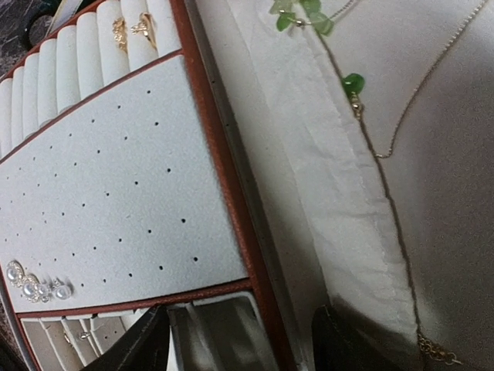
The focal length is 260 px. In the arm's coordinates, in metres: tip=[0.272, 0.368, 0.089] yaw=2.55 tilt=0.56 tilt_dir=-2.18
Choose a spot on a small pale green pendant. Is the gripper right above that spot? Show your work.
Small pale green pendant: at (353, 83)
Spot straight below the gripper: (240, 320)
Error right in the image: about 0.032 m
Error up in the image: about 0.078 m
Image right, in the arm's axes = (cos(yaw), sin(yaw)) = (cos(2.55), sin(2.55)) = (-0.830, 0.558)
Image up, in the arm's axes = (-sin(yaw), cos(yaw)) = (-0.558, -0.830)
Move = error right * image right + error up * image up = 0.032 * (-0.830, 0.558) + 0.078 * (-0.558, -0.830) = (-0.070, -0.047) m
Target = tip + move = (0.272, 0.368) + (-0.070, -0.047) = (0.202, 0.321) m
Distance to move = sqrt((-0.070)^2 + (-0.047)^2) = 0.084 m
Lined up (within 0.02 m)? 0.084 >= 0.02, so no
